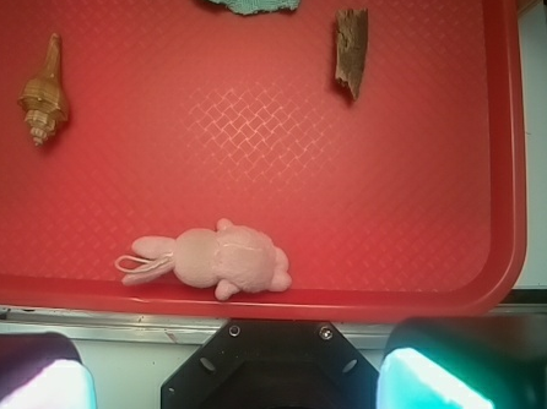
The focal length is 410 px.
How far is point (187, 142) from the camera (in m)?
0.294
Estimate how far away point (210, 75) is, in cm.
29.6
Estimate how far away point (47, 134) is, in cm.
27.8
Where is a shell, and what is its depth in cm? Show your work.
Pixel: (43, 101)
Opposite edges: (21, 92), (61, 88)
Size in the image = √((61 - 21)² + (92 - 88)²) = 40 px
Actual size ≈ 2.7 cm
Depth = focal length × actual size / size in the image = 410 × 2.7 / 40 = 27.7 cm
